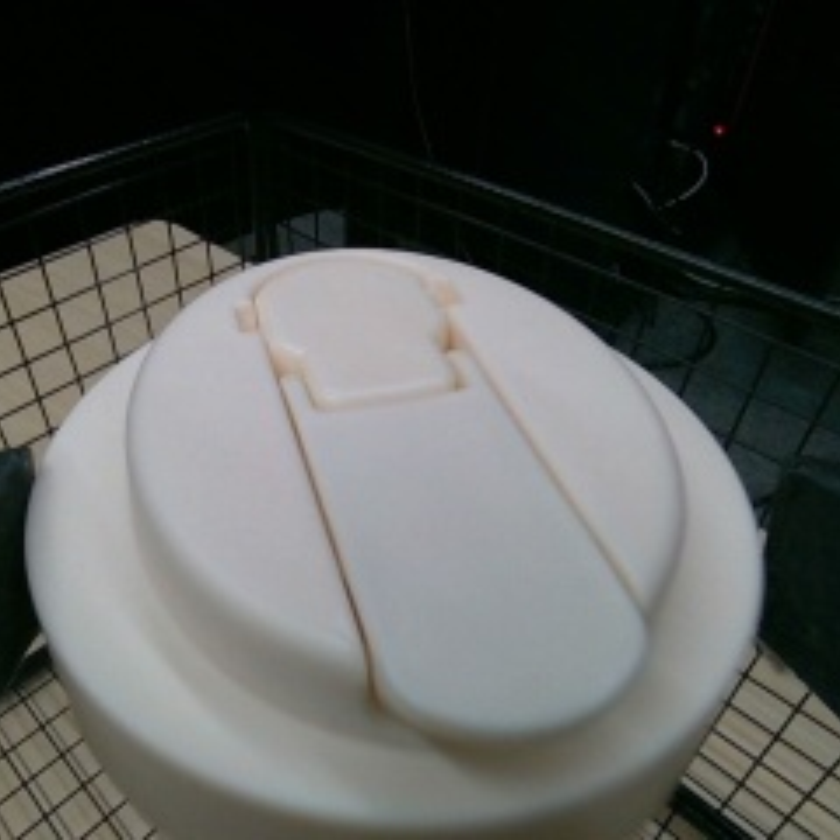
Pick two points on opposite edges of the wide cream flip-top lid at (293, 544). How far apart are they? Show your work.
Actual span ≈ 7.0 cm
Edges: (29, 544), (754, 544)
Apparent span = 754 - 29 = 725 px
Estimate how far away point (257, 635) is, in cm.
6.2
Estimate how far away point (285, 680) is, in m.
0.063
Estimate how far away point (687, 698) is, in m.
0.062
